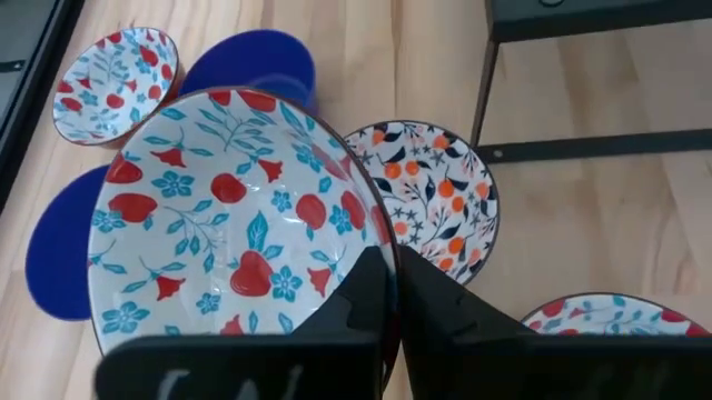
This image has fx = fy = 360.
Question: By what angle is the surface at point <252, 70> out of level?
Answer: 75 deg

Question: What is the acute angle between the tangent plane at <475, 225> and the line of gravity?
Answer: 22 deg

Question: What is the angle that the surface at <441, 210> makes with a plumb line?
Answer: 59 deg

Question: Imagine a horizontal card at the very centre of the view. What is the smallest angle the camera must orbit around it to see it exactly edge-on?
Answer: 66 deg

